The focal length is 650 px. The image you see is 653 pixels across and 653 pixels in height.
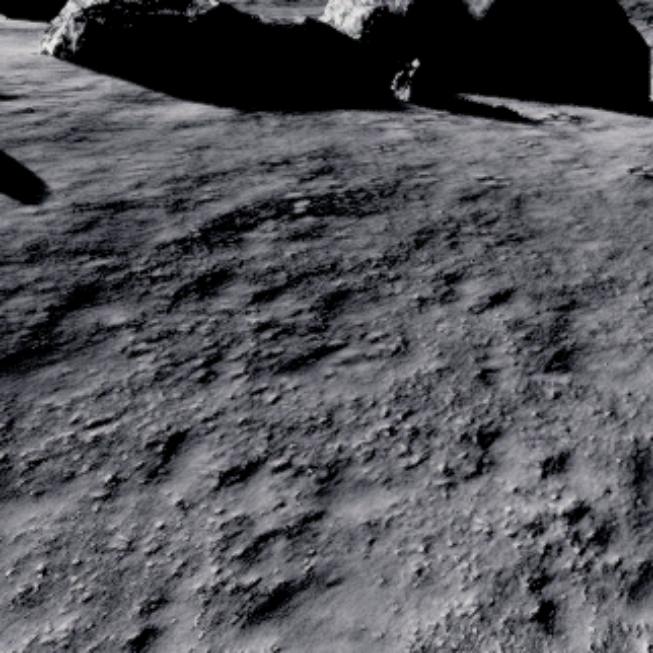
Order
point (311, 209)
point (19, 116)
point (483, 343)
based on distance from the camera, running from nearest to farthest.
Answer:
point (483, 343) → point (311, 209) → point (19, 116)

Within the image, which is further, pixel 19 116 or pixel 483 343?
pixel 19 116

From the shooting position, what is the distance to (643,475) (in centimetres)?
783

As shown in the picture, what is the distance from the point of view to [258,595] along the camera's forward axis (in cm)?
685

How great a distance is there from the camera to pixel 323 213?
14.2 m

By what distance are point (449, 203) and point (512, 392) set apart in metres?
6.46

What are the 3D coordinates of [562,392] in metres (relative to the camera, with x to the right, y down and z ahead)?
(3.56, 0.98, 9.29)

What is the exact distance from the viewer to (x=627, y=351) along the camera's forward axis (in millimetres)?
10033

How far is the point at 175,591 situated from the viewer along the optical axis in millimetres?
6981

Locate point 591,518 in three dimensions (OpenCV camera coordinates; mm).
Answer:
(3239, 2343, 7324)

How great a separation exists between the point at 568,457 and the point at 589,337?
296cm

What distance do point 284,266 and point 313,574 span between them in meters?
6.69

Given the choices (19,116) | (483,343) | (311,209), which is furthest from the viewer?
(19,116)

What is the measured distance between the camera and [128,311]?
1137 centimetres

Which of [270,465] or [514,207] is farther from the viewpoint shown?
[514,207]

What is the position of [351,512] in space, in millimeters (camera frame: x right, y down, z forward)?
(318, 2253, 7694)

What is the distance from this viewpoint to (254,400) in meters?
9.46

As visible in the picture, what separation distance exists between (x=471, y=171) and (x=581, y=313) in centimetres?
634

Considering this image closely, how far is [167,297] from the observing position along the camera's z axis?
11709 mm

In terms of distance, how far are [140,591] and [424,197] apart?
10.6 meters

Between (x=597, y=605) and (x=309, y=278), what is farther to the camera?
(x=309, y=278)

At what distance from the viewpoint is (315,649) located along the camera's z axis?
6.25 m

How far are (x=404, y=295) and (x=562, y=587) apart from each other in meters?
6.21
